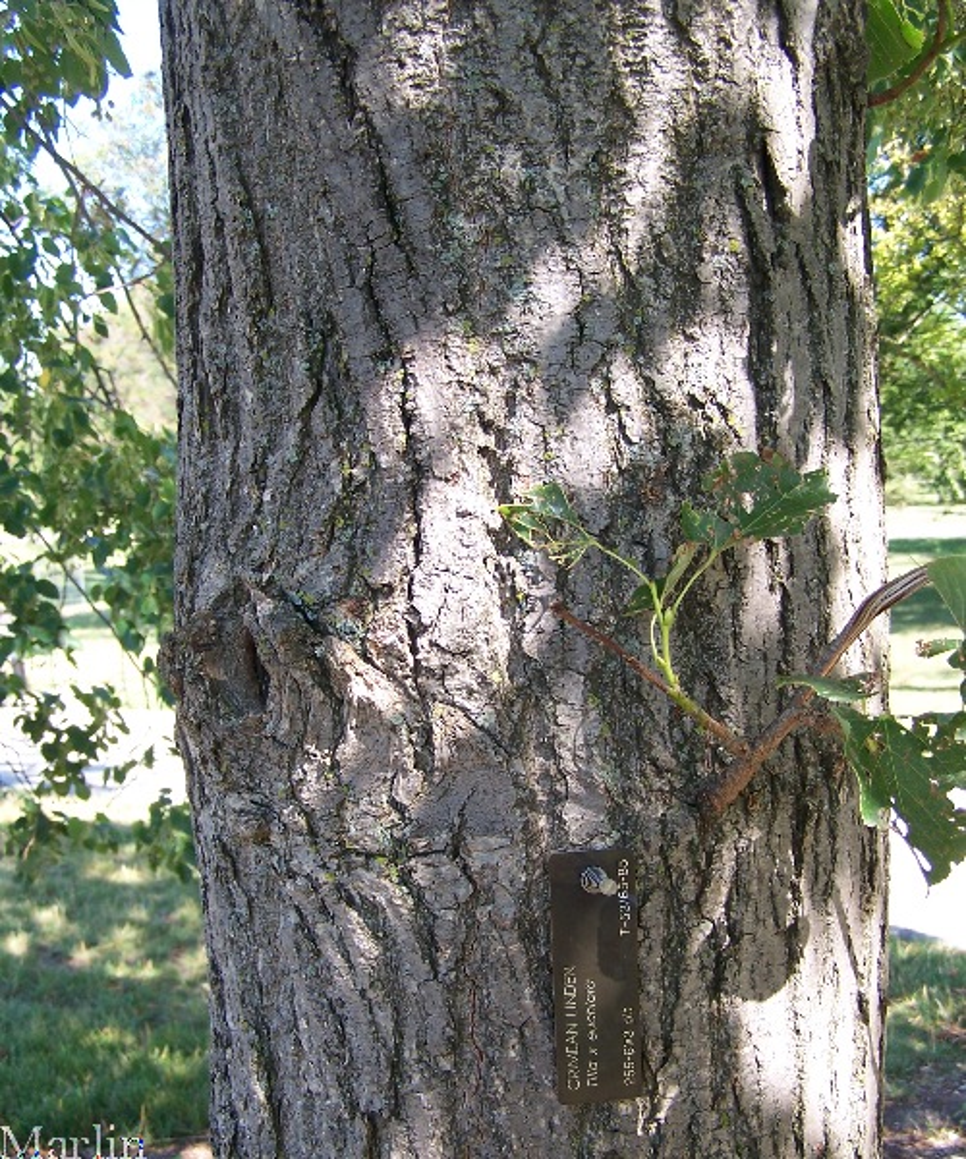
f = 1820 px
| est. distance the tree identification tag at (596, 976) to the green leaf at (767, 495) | 0.183 m |
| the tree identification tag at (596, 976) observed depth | 0.657 m |
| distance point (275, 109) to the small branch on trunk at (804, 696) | 0.290 m |
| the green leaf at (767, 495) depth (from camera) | 0.639 m |
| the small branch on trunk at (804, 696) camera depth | 0.645 m |
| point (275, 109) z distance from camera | 0.677 m |
